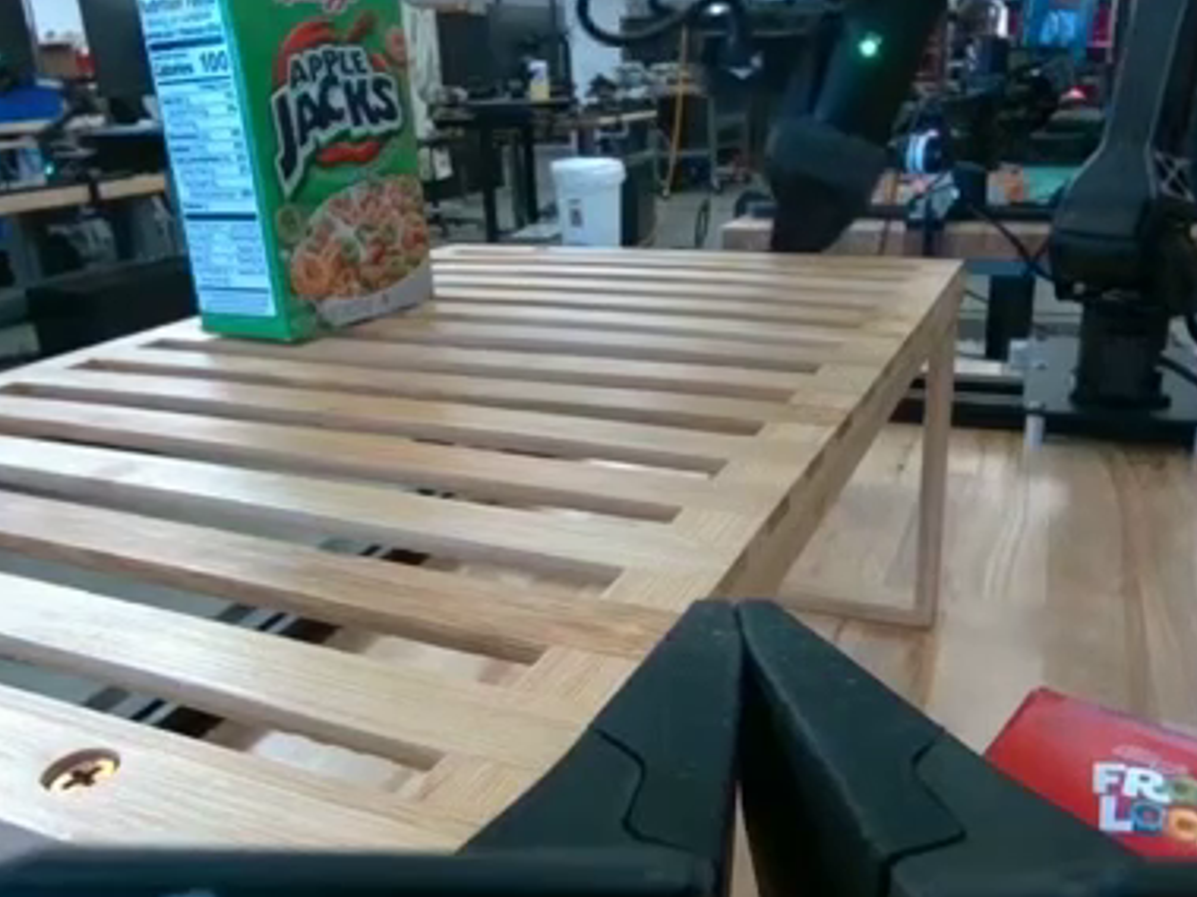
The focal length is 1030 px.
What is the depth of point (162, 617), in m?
0.151
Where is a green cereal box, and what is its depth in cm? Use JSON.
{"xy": [270, 4], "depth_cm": 29.9}
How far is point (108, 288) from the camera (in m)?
2.801
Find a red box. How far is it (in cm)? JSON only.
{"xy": [1189, 800], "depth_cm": 17.6}
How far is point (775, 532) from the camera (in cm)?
18.9
